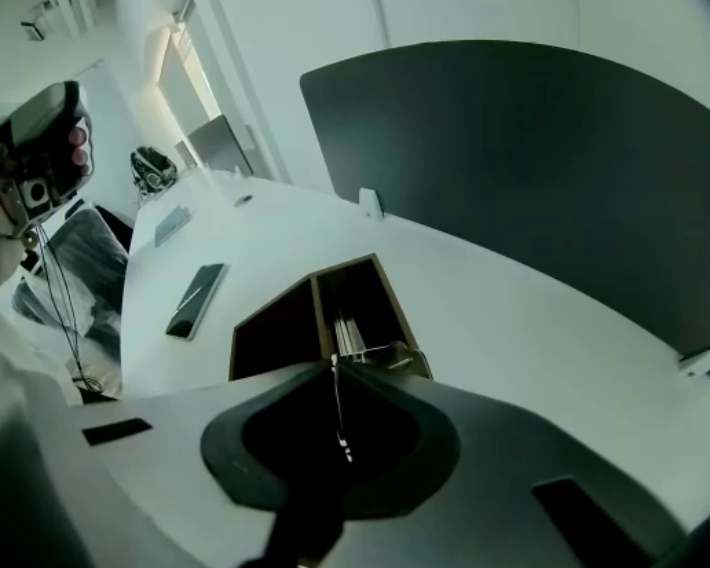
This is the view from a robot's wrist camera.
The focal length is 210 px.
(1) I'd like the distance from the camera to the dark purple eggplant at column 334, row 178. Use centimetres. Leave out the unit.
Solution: Can't see any dark purple eggplant.
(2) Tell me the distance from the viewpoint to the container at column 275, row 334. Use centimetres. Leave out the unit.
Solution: 20.6
